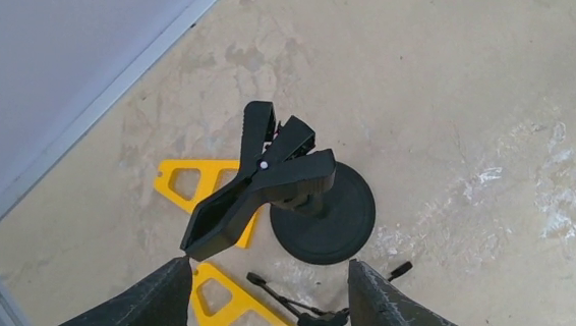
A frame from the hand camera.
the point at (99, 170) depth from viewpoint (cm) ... 52
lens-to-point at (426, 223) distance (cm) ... 44
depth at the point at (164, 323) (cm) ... 11
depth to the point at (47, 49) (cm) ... 46
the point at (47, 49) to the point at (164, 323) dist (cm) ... 44
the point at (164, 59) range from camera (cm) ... 53
